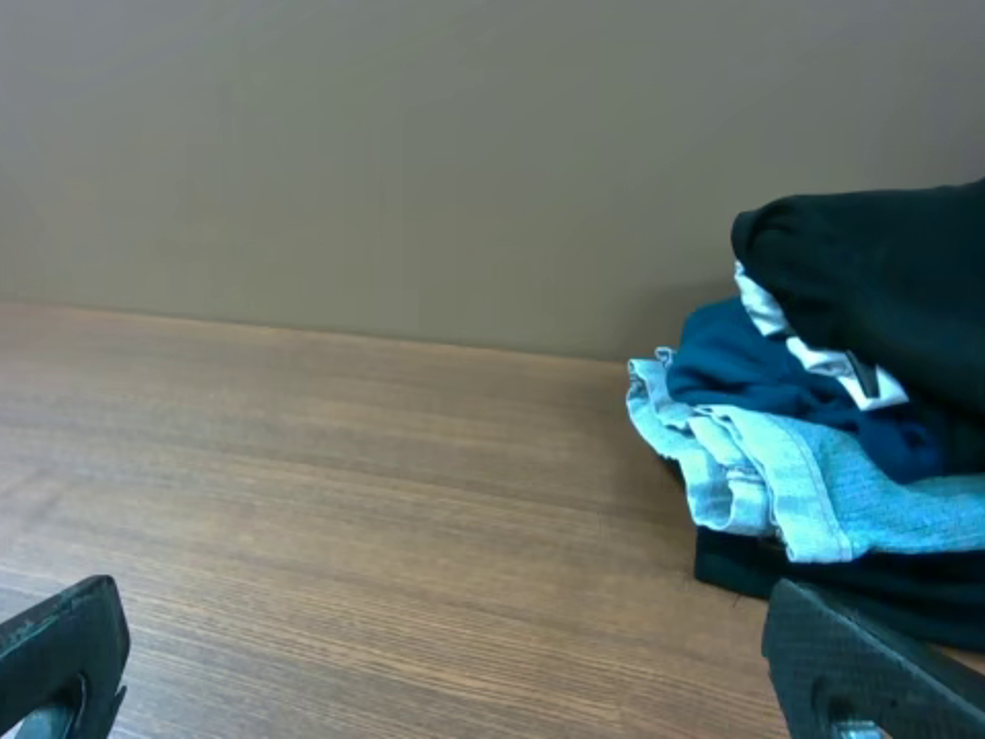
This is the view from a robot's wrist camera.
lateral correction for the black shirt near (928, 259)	Right: 25.0cm
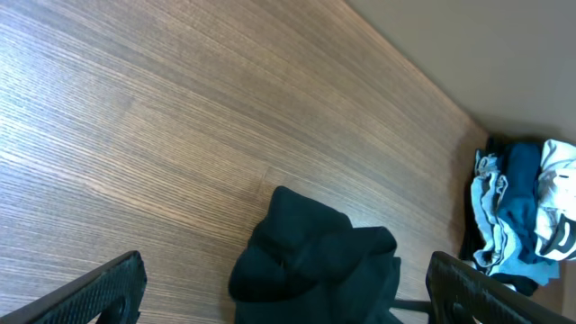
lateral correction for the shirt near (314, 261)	Right: 3.2cm
